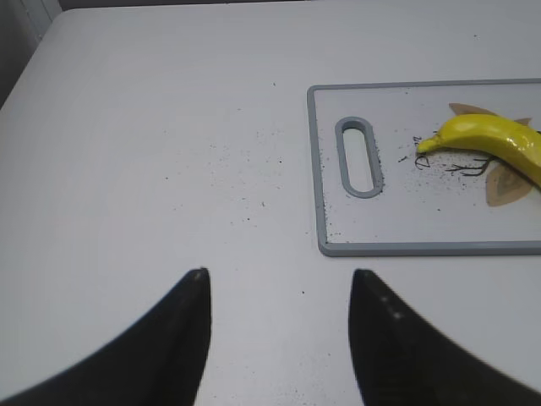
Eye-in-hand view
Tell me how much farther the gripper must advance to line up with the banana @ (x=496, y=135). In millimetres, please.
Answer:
294 mm
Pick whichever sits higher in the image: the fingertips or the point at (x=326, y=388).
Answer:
the fingertips
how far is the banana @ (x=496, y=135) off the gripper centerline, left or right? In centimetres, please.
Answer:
right: 21.0 cm
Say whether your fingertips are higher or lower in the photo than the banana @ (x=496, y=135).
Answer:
lower
